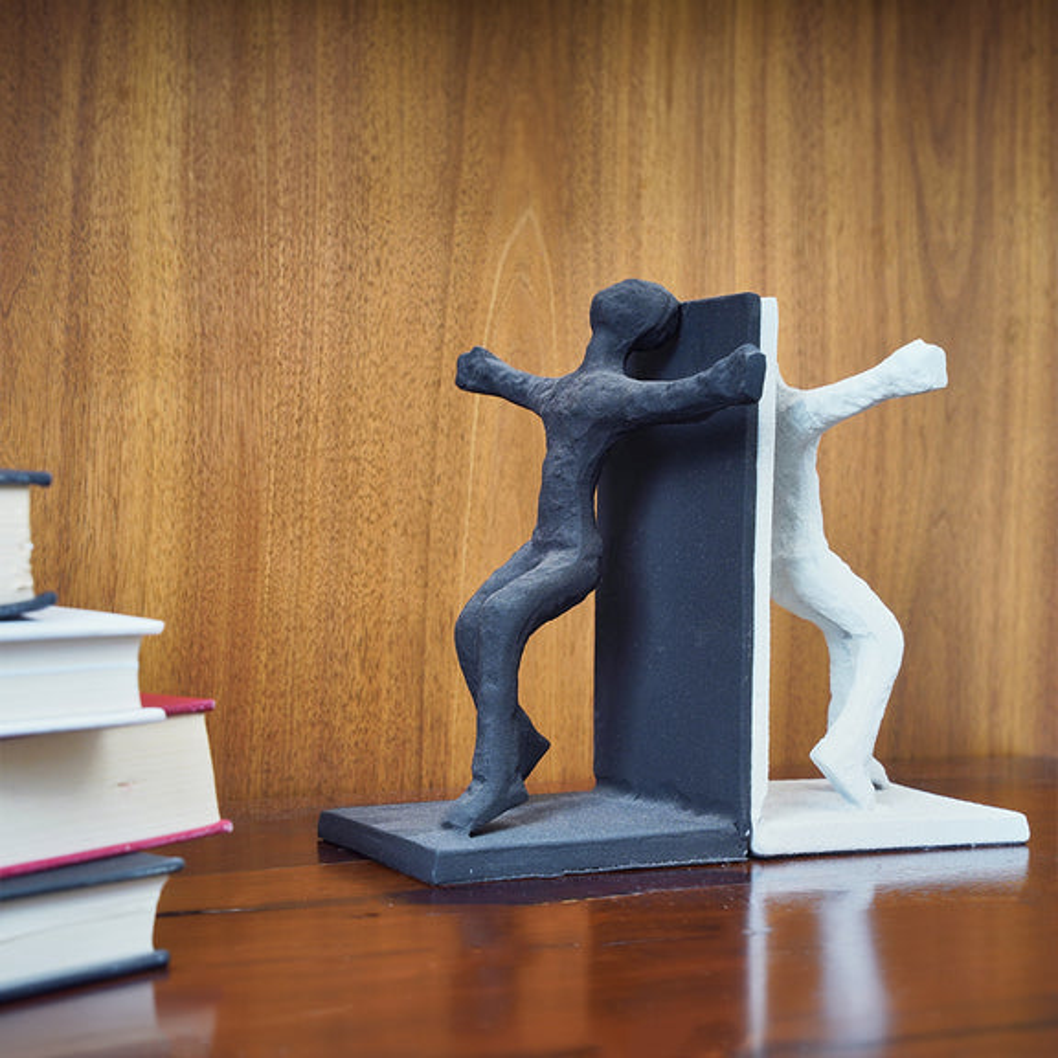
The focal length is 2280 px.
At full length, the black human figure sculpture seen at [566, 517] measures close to 180 mm.
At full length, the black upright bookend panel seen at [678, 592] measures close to 175 mm.
